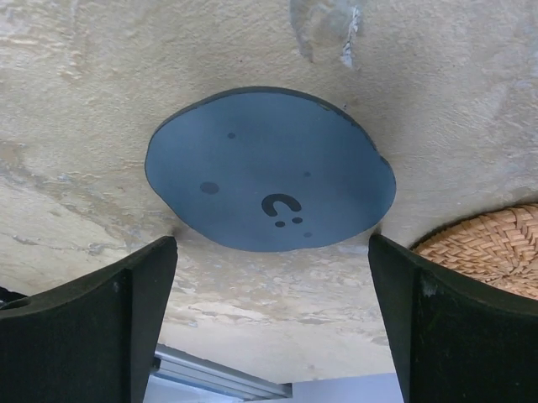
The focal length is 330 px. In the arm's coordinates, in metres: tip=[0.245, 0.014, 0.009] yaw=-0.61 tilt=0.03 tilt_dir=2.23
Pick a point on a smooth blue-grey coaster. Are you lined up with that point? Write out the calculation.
Smooth blue-grey coaster: pixel (267, 170)
Going straight down, the gripper lands at: (272, 240)
Gap right in the picture: about -0.001 m
Gap up in the picture: about 0.045 m
Picture right, in the arm's axes = (cos(yaw), sin(yaw)) = (cos(-0.61), sin(-0.61)) = (0.820, -0.573)
Picture up, in the arm's axes = (-sin(yaw), cos(yaw)) = (0.573, 0.820)
Move = gap right * picture right + gap up * picture up = -0.001 * (0.820, -0.573) + 0.045 * (0.573, 0.820) = (0.025, 0.037) m
Goal = tip + move = (0.245, 0.014) + (0.025, 0.037) = (0.270, 0.051) m
Distance to move = sqrt(0.025^2 + 0.037^2) = 0.045 m
Lined up (within 0.02 m)? 0.045 >= 0.02, so no
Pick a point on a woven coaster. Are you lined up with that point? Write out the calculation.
Woven coaster: pixel (492, 248)
Going straight down, the gripper lands at: (272, 240)
Gap right in the picture: about 0.094 m
Gap up in the picture: about 0.005 m (as if seen from straight overhead; perspective puts the point's pixel below the landing spot)
Picture right, in the arm's axes = (cos(yaw), sin(yaw)) = (cos(-0.61), sin(-0.61)) = (0.820, -0.573)
Picture up, in the arm's axes = (-sin(yaw), cos(yaw)) = (0.573, 0.820)
Move = gap right * picture right + gap up * picture up = 0.094 * (0.820, -0.573) + 0.005 * (0.573, 0.820) = (0.080, -0.050) m
Goal = tip + move = (0.245, 0.014) + (0.080, -0.050) = (0.325, -0.036) m
Distance to move = sqrt(0.080^2 + (-0.050)^2) = 0.094 m
Lined up (within 0.02 m)? 0.094 >= 0.02, so no
